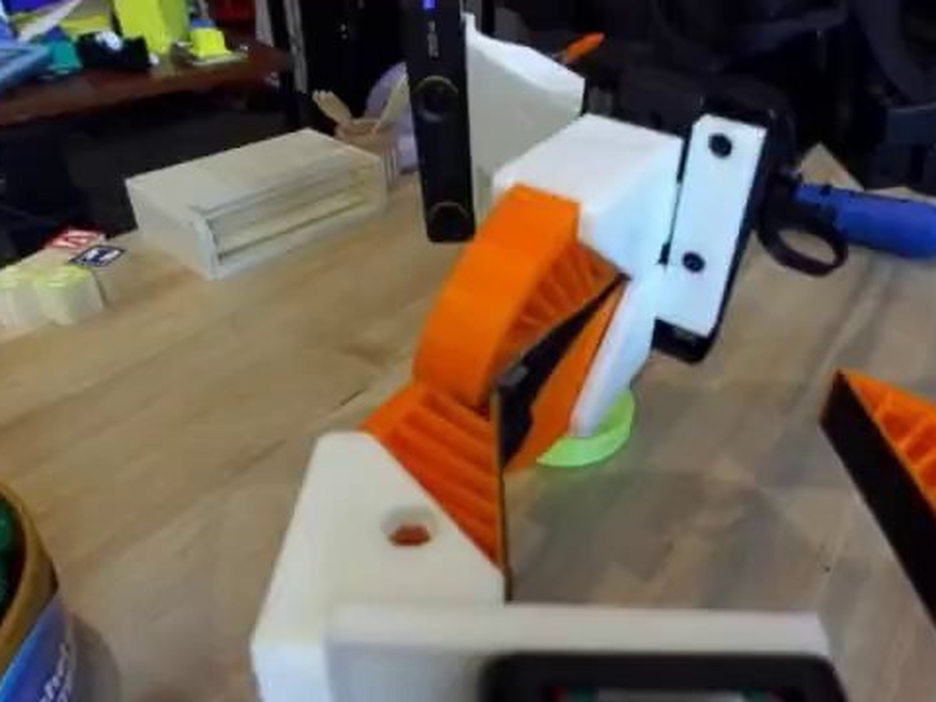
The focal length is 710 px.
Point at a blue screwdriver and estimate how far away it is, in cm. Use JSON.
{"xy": [905, 227], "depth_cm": 61.7}
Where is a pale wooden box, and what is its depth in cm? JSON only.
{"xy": [252, 201], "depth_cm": 59.1}
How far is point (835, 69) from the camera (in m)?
0.280
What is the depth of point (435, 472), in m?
0.130
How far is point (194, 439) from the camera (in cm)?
42.3
